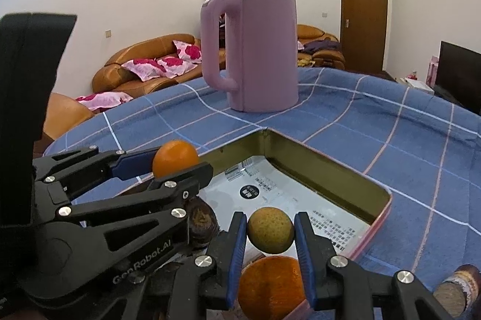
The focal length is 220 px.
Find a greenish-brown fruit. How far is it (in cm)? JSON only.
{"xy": [270, 230], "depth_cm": 11.0}
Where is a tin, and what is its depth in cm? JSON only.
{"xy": [371, 198], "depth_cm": 16.8}
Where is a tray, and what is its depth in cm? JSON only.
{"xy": [342, 182], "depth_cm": 18.8}
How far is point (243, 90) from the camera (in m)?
0.365
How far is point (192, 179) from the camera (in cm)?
14.1
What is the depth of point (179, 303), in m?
0.054
